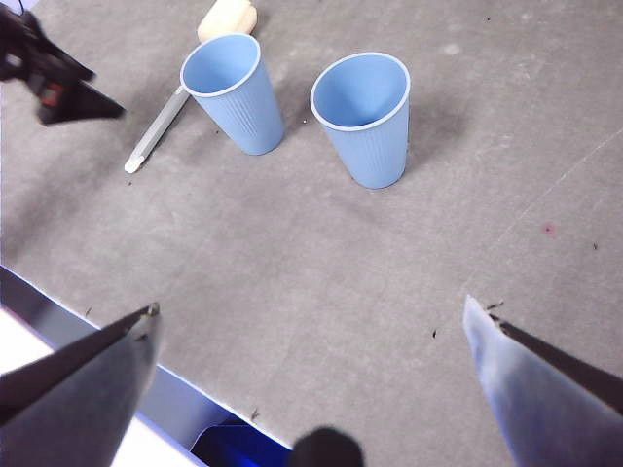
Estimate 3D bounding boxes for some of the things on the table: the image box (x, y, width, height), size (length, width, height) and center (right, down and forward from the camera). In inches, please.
1. blue plastic cup: [311, 53, 100, 136]; [3.1, 3.0, 4.1]; [2.1, -3.7, 15.9] in

